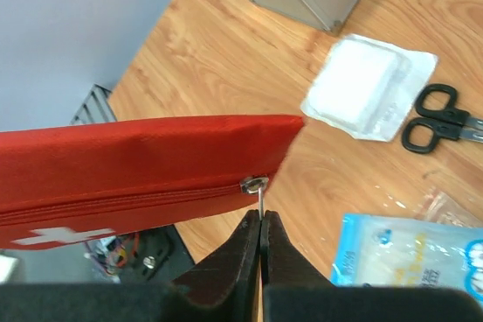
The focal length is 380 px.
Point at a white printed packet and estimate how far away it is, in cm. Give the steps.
Position in the image: (370, 81)
Edges: (344, 131), (390, 43)
Size in the image = sqrt((390 - 344)**2 + (131 - 43)**2) = 99 px
True size ~ 9.3 cm
Depth = focal length * true size / size in the image = 380 * 9.3 / 99 = 35.7 cm
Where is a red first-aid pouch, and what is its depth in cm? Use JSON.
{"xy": [41, 188], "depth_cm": 11.5}
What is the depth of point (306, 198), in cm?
37.5
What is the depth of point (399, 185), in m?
0.323
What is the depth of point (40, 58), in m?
0.622
